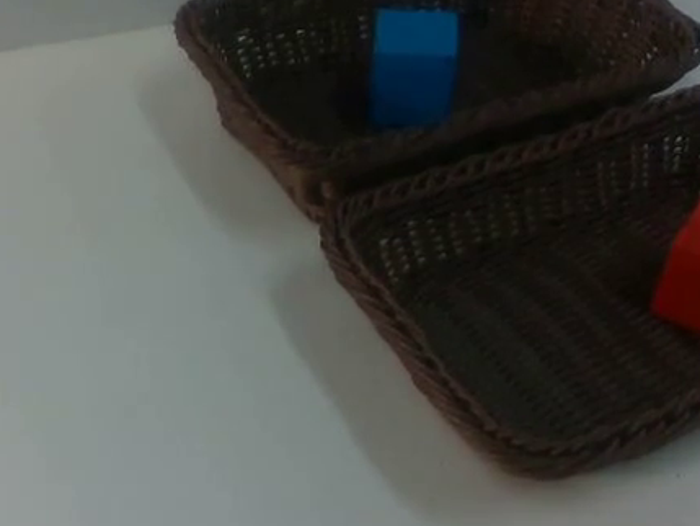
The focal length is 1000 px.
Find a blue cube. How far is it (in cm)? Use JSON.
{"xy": [415, 43], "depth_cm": 59.7}
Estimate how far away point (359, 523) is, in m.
0.463
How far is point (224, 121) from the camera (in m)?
0.643
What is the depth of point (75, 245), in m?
0.591
